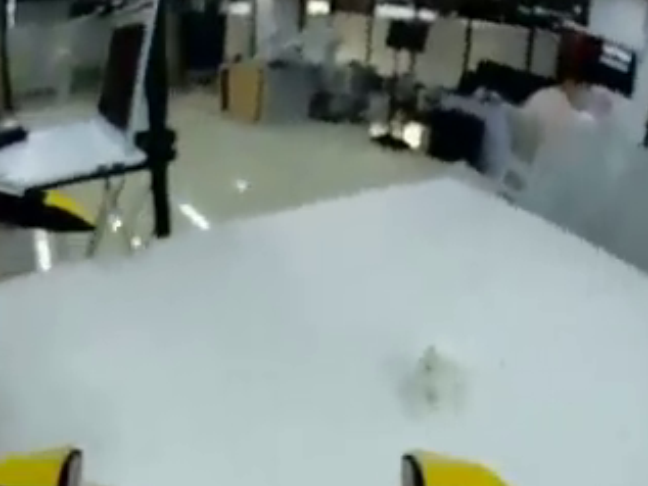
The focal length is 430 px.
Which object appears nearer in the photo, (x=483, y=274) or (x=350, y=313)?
(x=350, y=313)

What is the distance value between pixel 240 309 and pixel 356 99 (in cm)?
579.9

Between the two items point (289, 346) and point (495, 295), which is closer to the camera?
point (289, 346)

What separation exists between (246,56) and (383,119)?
208.8 cm

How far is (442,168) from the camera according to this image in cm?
448.8

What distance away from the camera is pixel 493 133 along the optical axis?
3.983 meters

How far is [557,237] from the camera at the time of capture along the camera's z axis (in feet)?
3.022

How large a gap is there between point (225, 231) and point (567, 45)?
271.1 cm

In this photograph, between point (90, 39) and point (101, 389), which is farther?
point (90, 39)

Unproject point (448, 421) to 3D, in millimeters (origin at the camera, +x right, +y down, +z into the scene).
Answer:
(134, 178, 407)

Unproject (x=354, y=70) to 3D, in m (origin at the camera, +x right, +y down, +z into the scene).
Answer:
(0.504, -2.407, 5.769)

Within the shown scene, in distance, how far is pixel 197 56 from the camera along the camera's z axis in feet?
18.459

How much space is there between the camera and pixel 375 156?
4617 millimetres

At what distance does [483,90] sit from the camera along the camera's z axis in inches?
176.70

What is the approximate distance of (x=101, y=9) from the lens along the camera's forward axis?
5.066 m

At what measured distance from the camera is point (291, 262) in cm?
66.7

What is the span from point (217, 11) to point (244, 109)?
159.1 cm

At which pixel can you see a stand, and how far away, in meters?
(160, 117), 0.723 meters
